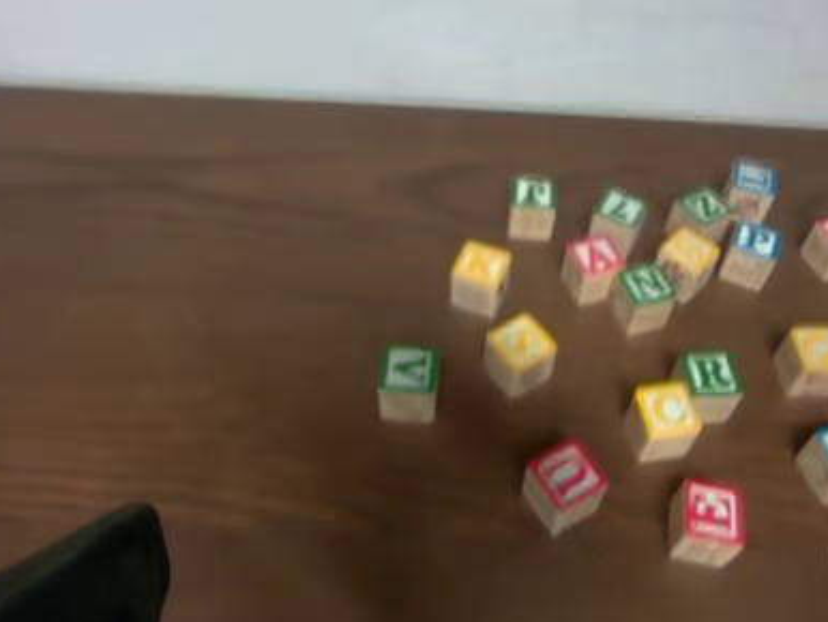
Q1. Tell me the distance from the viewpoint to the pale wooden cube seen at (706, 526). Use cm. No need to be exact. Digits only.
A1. 33

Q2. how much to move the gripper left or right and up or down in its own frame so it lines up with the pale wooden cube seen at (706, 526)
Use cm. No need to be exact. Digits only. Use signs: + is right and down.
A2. 10, 17

